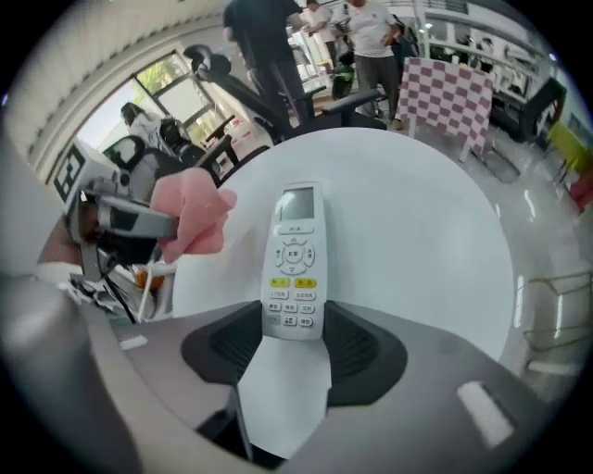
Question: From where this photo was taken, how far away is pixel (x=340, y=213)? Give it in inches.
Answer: Somewhere near 5.9 in.

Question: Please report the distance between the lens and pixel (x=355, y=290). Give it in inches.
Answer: That's 4.4 in.

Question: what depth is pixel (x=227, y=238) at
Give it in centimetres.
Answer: That's 21.0 cm.

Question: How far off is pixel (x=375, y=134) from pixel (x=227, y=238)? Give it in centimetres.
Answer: 29.7 cm or so.

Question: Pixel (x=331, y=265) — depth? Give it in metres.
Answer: Roughly 0.130 m from the viewpoint.

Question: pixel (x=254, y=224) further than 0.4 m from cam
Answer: no

